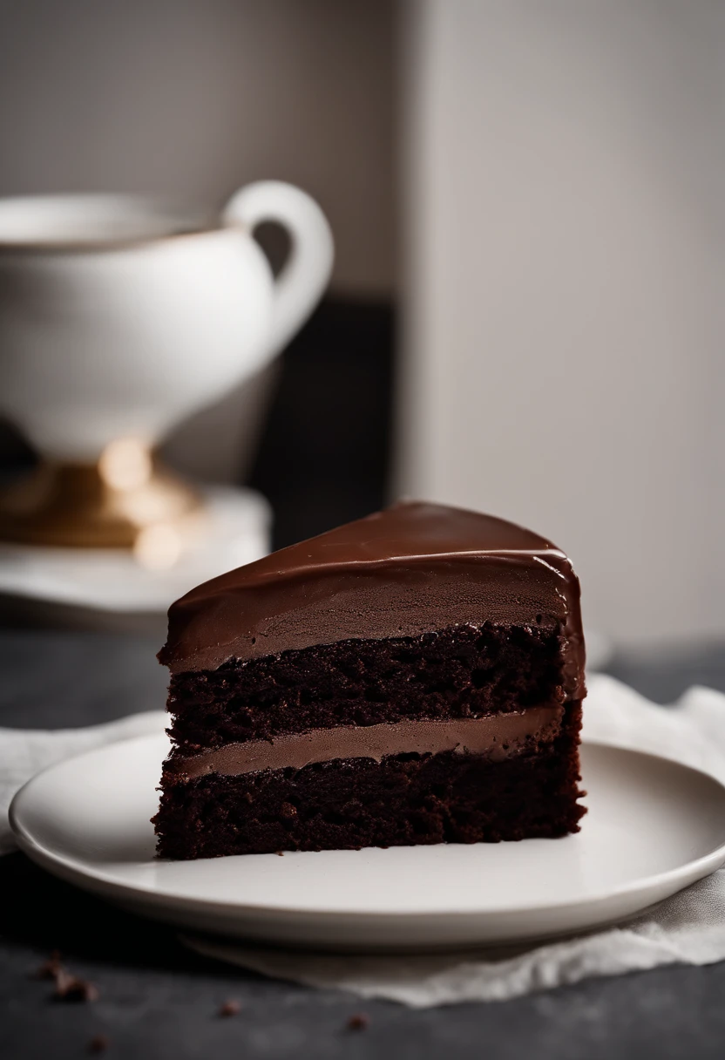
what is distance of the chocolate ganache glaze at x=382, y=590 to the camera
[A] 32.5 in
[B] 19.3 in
[B] 19.3 in
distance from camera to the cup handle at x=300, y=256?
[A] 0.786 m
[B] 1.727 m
[A] 0.786 m
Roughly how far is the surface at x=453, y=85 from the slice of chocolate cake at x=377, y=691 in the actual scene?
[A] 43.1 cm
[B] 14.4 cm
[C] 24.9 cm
[A] 43.1 cm
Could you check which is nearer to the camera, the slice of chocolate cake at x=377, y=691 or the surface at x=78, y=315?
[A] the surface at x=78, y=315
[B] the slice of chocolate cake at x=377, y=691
[B] the slice of chocolate cake at x=377, y=691
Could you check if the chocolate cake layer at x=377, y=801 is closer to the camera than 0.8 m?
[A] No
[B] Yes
[B] Yes
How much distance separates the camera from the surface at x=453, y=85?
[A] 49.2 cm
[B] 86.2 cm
[B] 86.2 cm
